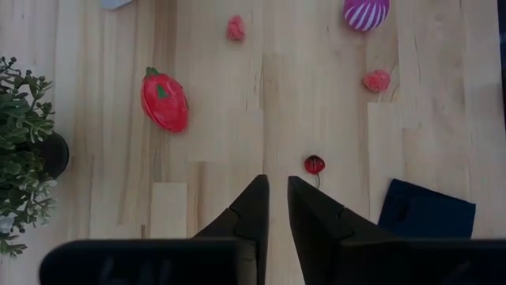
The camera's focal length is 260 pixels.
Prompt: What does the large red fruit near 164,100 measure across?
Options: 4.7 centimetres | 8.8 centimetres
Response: 4.7 centimetres

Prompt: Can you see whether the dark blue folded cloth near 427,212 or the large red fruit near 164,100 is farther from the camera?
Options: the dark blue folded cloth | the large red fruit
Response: the dark blue folded cloth

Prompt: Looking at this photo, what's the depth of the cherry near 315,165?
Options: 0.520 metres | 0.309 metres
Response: 0.309 metres

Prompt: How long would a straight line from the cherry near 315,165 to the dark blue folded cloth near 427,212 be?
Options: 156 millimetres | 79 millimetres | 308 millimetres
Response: 156 millimetres

